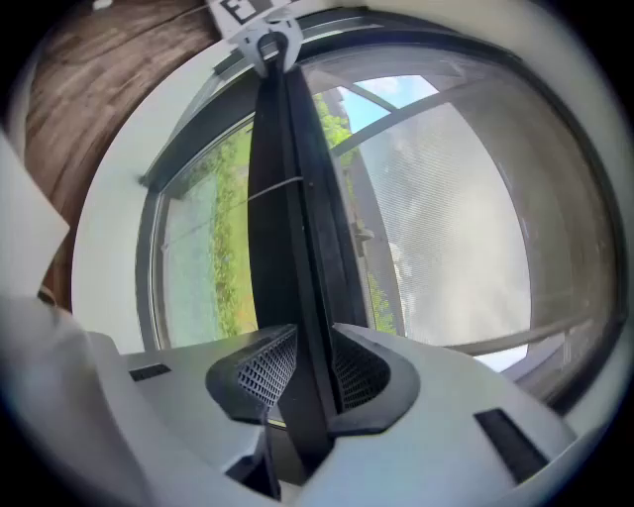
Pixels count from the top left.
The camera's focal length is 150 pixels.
Question: The spot at [192, 187] or the spot at [215, 138]: which one is nearer the camera?
Answer: the spot at [215, 138]

Question: Which is at a greater distance from the camera, the spot at [220, 145] or the spot at [251, 120]?
Answer: the spot at [220, 145]

Question: Any idea how far the spot at [251, 120] is from the spot at [215, 138]?
Answer: 0.156m

Question: How far off is the spot at [220, 145] from the spot at [192, 187]?
Answer: 0.236m

